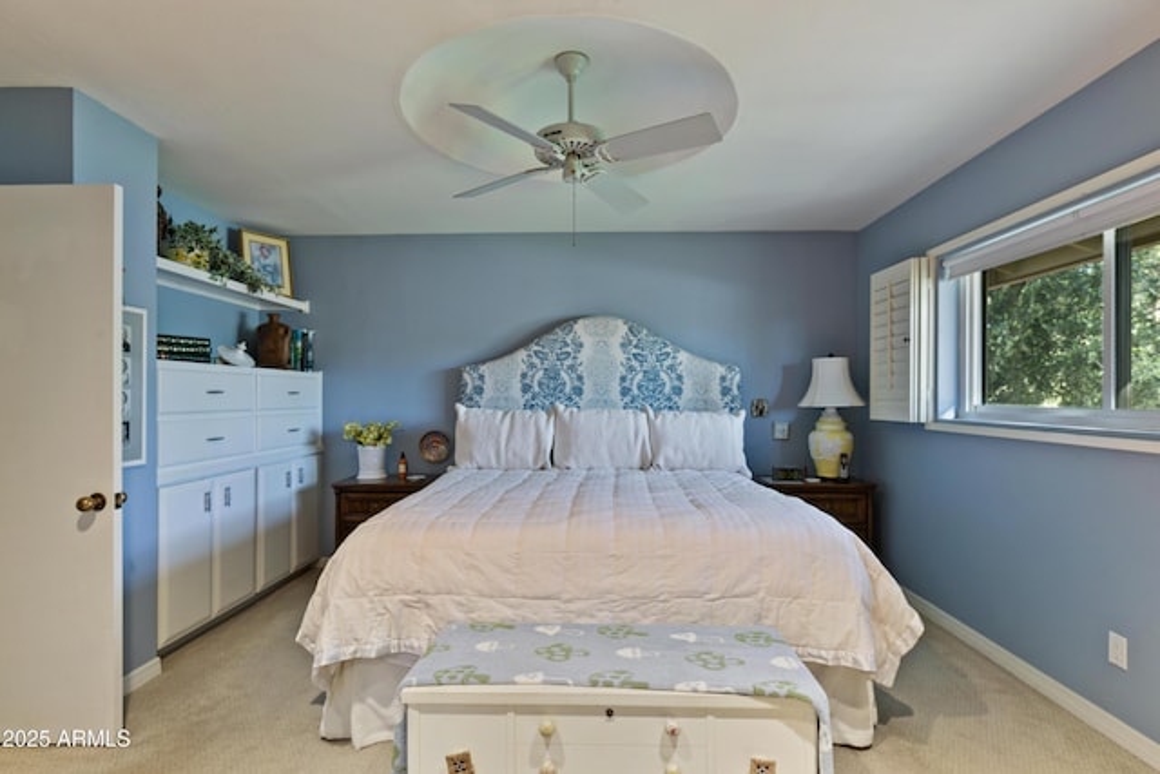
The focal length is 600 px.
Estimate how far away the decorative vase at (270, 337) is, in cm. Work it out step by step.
Edges: (274, 312), (272, 368)
Physical size ~ 35.7 cm
Size in the image = sqrt((274 - 272)**2 + (368 - 312)**2) = 56 px
Depth = focal length * physical size / size in the image = 600 * 35.7 / 56 = 382.5 cm
